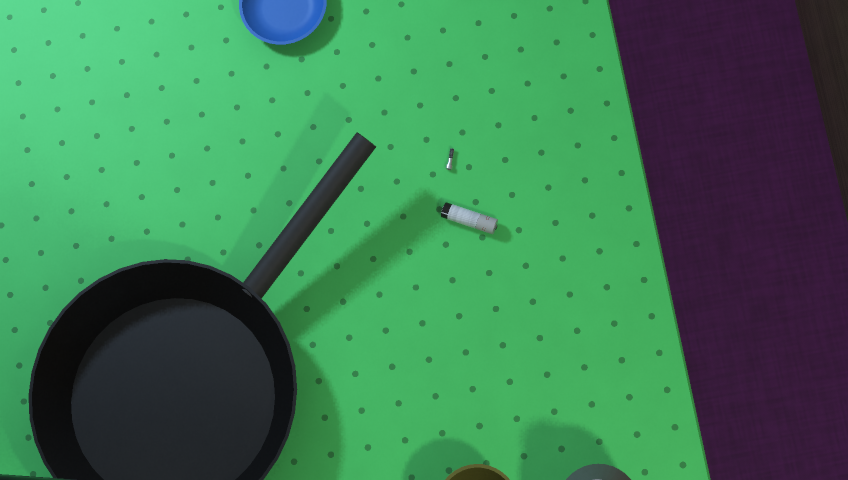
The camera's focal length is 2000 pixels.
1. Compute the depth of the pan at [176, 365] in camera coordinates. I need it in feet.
around 5.9 ft
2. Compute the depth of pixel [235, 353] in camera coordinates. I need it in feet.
around 5.9 ft
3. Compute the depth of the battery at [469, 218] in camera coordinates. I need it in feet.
around 5.9 ft
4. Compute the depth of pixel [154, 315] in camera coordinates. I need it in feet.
around 5.9 ft
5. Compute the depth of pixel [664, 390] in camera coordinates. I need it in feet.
around 5.7 ft
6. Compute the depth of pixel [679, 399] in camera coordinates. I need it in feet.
around 5.7 ft
